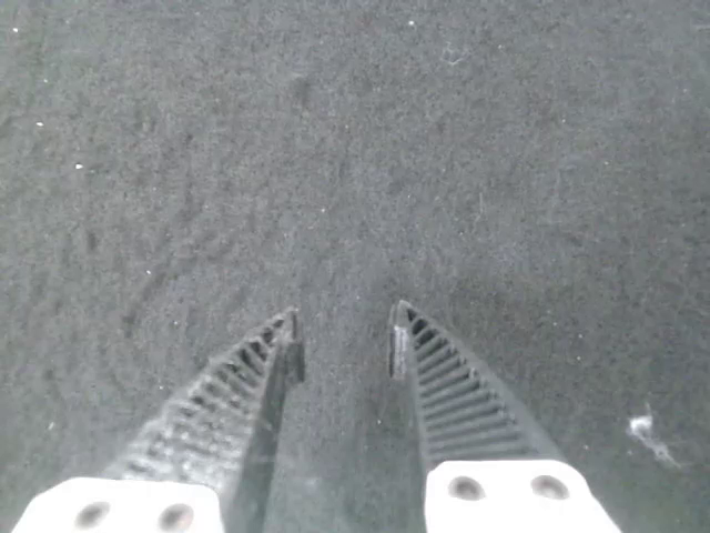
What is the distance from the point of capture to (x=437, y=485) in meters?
0.077

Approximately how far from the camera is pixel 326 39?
0.567 ft

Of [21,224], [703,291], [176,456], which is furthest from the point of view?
[21,224]

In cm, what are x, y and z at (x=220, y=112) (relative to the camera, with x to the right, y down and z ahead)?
(-4.4, -5.0, 17.2)

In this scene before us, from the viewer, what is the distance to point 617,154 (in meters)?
0.154

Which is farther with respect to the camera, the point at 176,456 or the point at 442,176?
the point at 442,176

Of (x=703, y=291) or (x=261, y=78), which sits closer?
(x=703, y=291)

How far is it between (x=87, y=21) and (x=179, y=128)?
0.191ft

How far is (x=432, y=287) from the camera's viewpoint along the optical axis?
15.2cm

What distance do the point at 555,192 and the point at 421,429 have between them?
94 mm

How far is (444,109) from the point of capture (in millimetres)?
163

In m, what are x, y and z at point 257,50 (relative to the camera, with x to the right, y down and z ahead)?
(-0.031, -0.072, 0.175)

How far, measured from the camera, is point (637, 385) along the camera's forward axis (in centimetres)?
14.0

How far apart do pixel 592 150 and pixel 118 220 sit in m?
0.153

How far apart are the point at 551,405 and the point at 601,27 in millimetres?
120

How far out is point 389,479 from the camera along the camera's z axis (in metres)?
0.143

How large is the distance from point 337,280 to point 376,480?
58mm

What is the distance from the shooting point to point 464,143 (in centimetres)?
16.0

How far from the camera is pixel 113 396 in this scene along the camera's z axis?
156mm

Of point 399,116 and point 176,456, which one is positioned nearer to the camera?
point 176,456

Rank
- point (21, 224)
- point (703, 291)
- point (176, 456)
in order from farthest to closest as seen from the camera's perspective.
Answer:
point (21, 224)
point (703, 291)
point (176, 456)

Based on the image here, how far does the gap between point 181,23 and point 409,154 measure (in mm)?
96

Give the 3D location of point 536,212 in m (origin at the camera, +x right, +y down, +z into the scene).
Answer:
(0.057, -0.014, 0.153)
